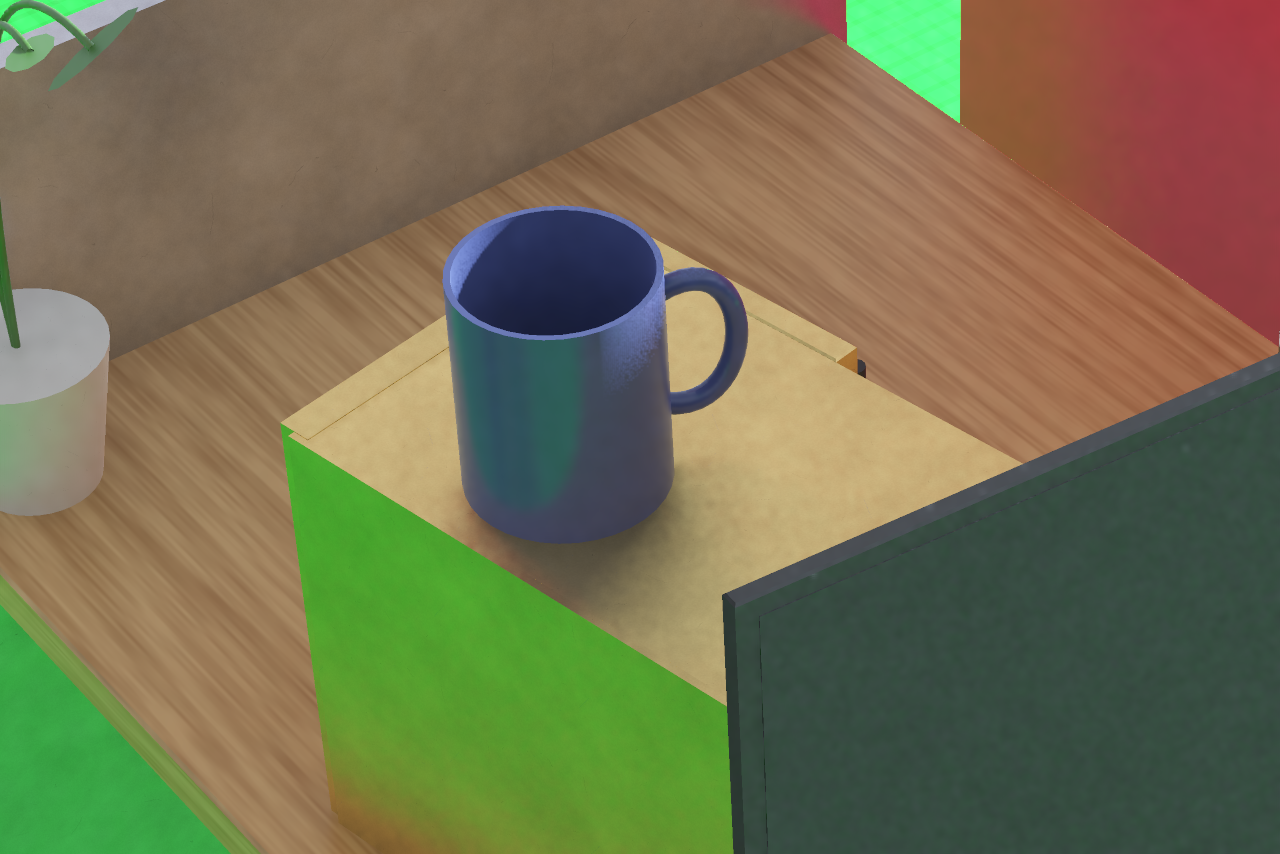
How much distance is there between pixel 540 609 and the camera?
1688mm

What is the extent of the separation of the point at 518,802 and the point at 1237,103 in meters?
0.740

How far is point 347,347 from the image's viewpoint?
2.200 m

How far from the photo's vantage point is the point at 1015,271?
7.299ft

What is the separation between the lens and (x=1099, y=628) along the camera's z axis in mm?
1434

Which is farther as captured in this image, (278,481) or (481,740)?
(278,481)

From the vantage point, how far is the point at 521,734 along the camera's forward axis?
1.752m

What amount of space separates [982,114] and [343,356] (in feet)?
1.731

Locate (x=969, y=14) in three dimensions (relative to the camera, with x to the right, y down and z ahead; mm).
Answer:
(203, -254, 2496)

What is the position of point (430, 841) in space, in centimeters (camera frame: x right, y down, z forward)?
(-9.6, 19.0, 186.1)

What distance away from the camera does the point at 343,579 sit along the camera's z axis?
70.71 inches

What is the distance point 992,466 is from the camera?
1.730 m

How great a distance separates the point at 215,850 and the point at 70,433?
461 mm

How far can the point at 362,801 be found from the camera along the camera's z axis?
74.40 inches

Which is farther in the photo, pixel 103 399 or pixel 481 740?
pixel 103 399

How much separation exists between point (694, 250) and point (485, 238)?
1.850 feet
